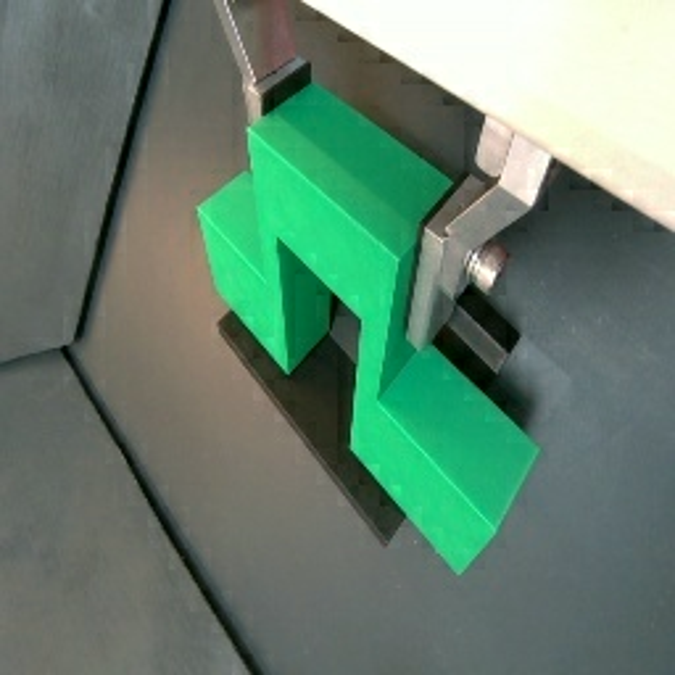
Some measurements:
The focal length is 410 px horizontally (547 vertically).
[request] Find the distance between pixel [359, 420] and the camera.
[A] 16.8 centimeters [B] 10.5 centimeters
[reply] [A]
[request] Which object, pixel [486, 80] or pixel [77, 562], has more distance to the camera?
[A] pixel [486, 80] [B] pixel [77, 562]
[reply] [B]
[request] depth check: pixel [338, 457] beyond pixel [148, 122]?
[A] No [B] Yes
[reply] [A]
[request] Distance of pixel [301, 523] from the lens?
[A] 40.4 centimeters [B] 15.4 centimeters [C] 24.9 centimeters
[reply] [C]
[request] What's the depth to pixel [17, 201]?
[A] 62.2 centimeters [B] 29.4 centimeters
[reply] [B]
